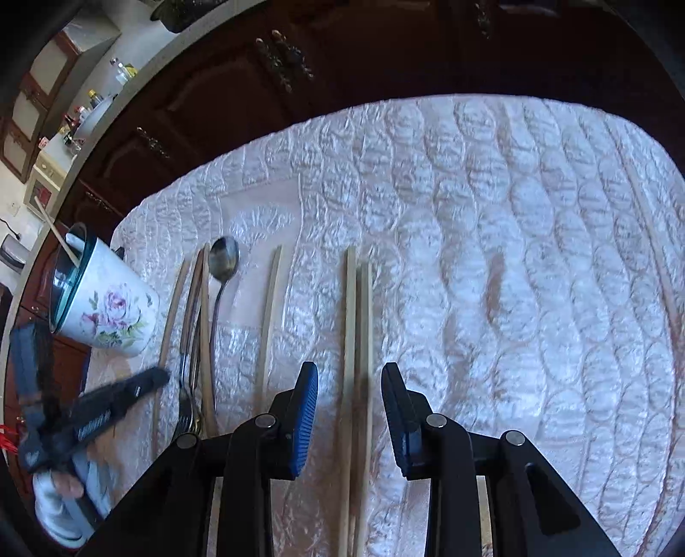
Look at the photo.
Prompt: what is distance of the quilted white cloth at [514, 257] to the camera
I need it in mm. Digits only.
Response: 138

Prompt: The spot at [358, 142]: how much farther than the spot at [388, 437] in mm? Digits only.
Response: 51

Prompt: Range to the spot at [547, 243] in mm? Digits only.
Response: 130

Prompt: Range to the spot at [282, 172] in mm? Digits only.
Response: 203

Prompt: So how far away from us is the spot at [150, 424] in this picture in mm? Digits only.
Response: 185

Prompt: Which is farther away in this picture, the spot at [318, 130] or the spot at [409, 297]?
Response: spot at [318, 130]

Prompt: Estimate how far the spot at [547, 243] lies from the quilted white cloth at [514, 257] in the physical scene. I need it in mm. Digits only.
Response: 29

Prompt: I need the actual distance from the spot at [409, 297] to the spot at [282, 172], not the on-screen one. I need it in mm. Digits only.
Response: 151

